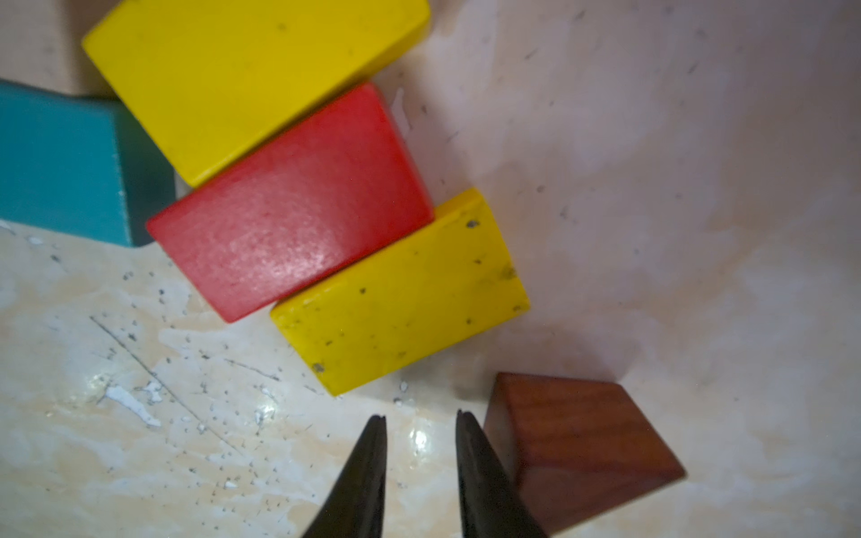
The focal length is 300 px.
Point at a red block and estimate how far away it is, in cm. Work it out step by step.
Position in the image: (324, 197)
Endpoints: (180, 268), (405, 148)
Apparent size = √((405 - 180)² + (268 - 148)²) = 255 px
Real size ≈ 6.2 cm
Distance from the camera = focal length · real size / apparent size = 300 · 6.2 / 255 = 7.3 cm
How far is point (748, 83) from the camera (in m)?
0.074
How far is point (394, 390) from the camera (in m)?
0.109
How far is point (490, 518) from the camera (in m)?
0.058
